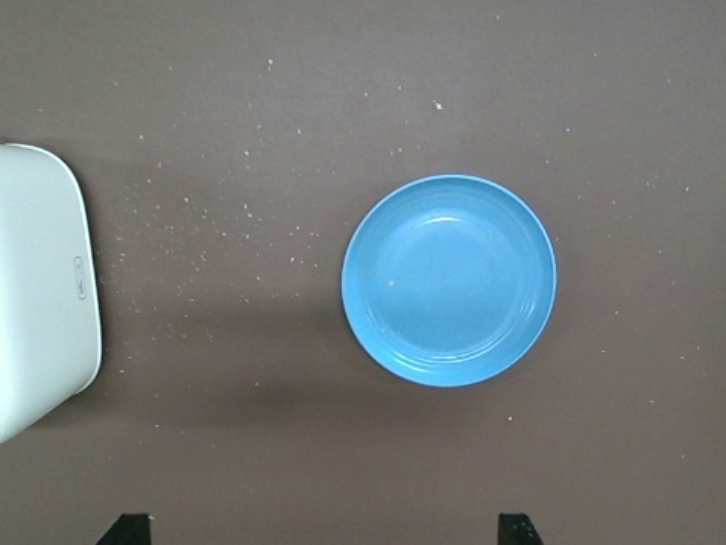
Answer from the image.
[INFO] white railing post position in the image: no white railing post visible
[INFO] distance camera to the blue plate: 556 mm
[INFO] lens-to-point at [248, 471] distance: 585 mm
